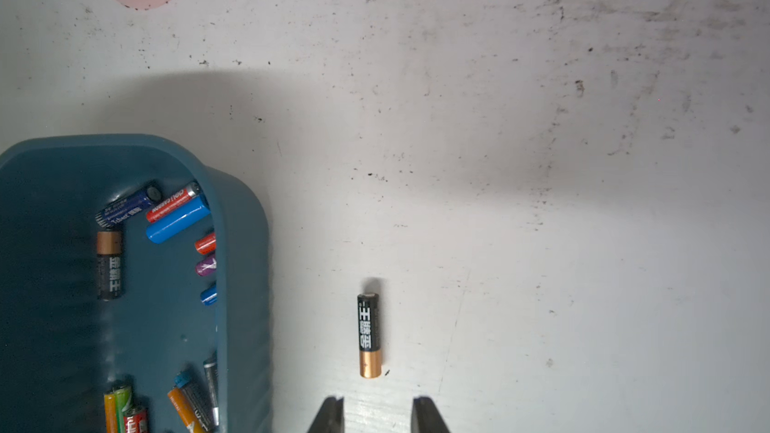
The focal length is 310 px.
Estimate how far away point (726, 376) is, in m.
0.17
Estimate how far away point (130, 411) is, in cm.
22.9
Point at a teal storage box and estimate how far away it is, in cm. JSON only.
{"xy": [58, 340], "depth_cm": 21.3}
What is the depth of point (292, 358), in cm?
21.5
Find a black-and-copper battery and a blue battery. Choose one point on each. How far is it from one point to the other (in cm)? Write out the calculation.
Black-and-copper battery: at (367, 300), depth ≈ 19.0 cm
Blue battery: at (144, 199), depth ≈ 21.4 cm
Offset across the image ≈ 16.6 cm
Depth offset = 21.4 − 19.0 = 2.4 cm
Straight-line distance = √(offset across the image² + depth offset²) = √(16.6² + 2.4²) = 16.8 cm
